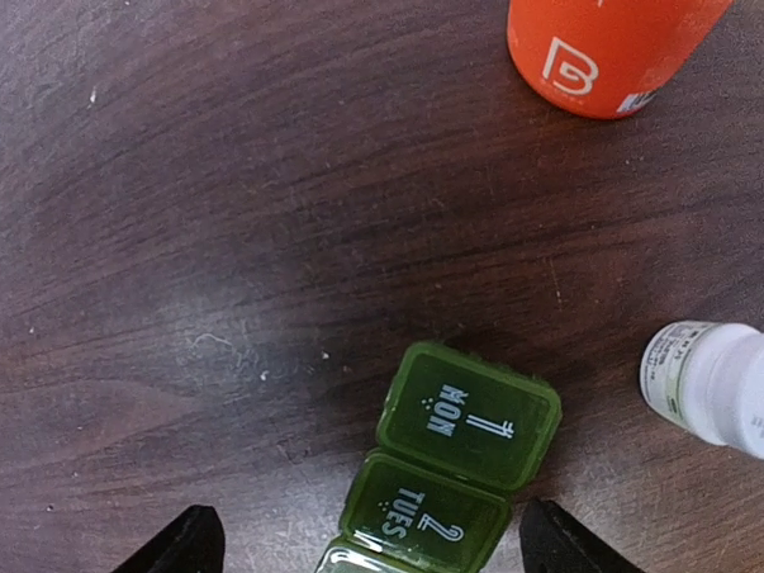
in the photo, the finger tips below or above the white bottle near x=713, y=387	below
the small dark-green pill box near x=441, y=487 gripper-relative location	right by 17 mm, then up by 7 mm, then forward by 8 mm
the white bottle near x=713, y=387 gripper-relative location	right by 72 mm, then up by 43 mm, then back by 7 mm
